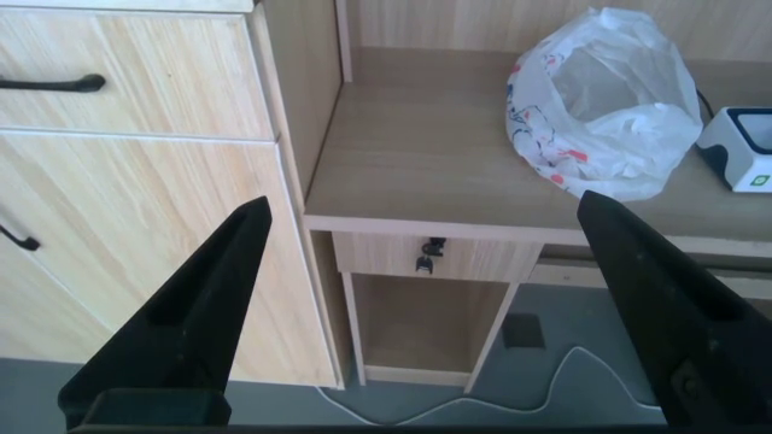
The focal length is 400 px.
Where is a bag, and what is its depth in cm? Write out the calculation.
Position in the image: (603, 103)
Edge pixels: (544, 38), (667, 182)
Apparent size = √((667 - 544)² + (182 - 38)²) = 189 px
Physical size ≈ 27.4 cm
Depth = focal length · physical size / apparent size = 400 · 27.4 / 189 = 58.0 cm
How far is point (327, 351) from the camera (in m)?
0.79
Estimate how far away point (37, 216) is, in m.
0.54
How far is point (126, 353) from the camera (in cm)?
7.5
